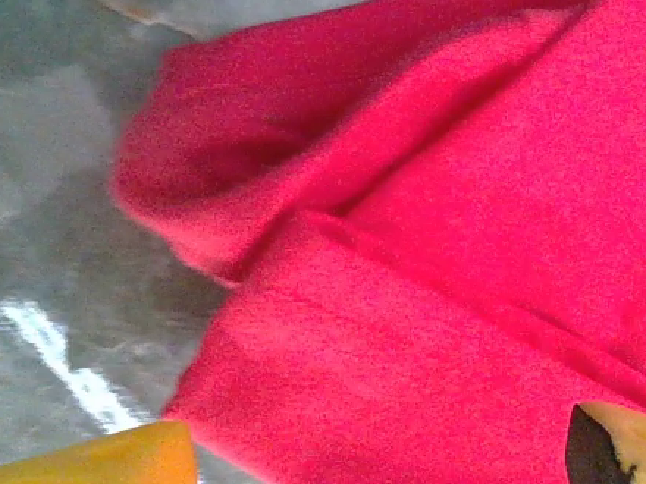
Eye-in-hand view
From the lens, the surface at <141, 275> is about thirteen centimetres away.
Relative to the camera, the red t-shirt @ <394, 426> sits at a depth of twelve centimetres.
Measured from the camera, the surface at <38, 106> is eleven centimetres away.
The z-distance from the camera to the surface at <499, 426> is thirteen centimetres.
